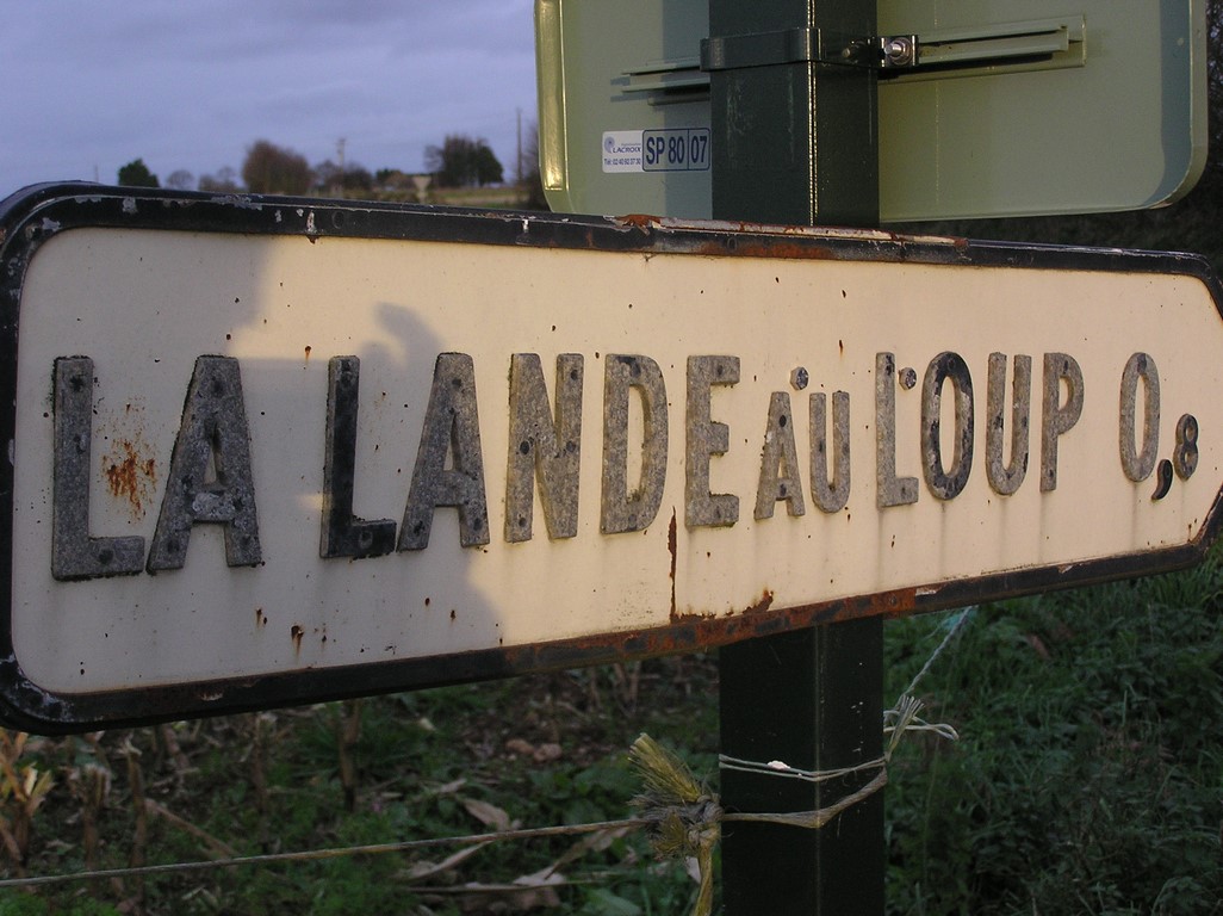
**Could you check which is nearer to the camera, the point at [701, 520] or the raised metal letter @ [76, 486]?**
the raised metal letter @ [76, 486]

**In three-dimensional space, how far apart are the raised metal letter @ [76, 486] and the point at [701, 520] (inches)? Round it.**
approx. 16 inches

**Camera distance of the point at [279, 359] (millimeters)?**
approx. 1026 millimeters

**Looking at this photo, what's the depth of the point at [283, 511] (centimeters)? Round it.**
approx. 103 centimeters

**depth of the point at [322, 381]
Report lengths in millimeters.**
approx. 1044 millimeters

